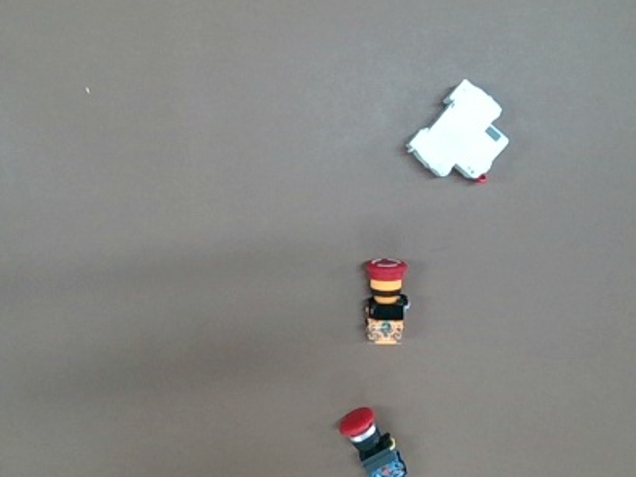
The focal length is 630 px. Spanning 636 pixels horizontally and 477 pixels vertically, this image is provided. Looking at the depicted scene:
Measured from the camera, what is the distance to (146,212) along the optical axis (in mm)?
606

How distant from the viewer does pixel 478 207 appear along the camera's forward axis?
0.600 meters

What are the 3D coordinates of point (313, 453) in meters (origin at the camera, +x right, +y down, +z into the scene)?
(-0.005, 0.221, 0.631)

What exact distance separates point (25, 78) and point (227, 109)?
19.6 cm

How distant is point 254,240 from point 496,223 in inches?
9.07

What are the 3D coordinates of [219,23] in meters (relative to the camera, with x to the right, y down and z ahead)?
(-0.091, -0.198, 0.586)

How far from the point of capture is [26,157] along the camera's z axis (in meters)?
0.602

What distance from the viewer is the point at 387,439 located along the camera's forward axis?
2.022 feet

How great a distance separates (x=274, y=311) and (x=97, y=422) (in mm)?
221

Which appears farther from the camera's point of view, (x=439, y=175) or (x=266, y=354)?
(x=266, y=354)

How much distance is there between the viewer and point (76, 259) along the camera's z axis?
612 millimetres

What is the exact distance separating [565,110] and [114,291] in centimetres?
46.3

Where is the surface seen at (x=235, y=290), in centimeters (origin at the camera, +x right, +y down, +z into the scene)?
(-8.1, 5.1, 61.3)

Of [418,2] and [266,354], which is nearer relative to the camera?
[418,2]

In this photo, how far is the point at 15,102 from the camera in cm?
59.6

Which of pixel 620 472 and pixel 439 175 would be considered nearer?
pixel 439 175

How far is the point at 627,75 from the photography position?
0.584m

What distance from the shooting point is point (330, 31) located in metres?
0.585

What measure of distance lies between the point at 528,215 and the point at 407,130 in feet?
0.461

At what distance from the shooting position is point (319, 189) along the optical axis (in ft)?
1.972

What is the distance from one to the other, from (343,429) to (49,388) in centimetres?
30.6
